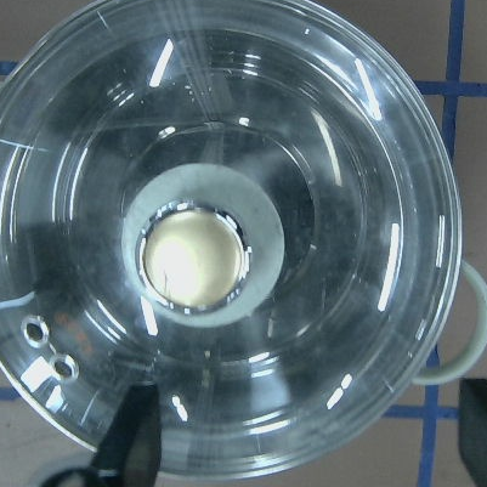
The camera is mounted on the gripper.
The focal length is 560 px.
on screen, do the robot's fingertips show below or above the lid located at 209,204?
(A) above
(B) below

(B)

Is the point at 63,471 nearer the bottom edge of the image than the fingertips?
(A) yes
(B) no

(A)

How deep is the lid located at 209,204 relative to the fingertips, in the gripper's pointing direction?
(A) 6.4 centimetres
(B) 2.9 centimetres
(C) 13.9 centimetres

(A)

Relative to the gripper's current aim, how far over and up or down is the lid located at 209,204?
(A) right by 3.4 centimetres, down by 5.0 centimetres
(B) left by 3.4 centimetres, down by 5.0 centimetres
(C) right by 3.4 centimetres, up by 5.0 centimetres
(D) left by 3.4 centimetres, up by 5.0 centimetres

(D)

